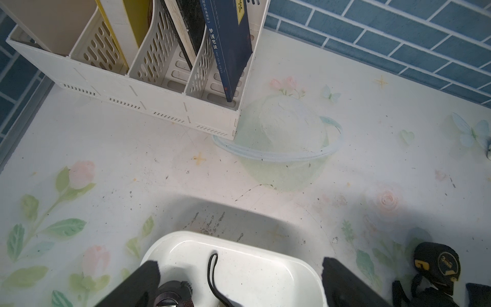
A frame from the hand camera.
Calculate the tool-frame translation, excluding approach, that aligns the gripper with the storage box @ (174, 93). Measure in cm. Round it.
9 cm to the left / 6 cm up
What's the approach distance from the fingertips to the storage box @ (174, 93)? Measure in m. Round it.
0.19 m
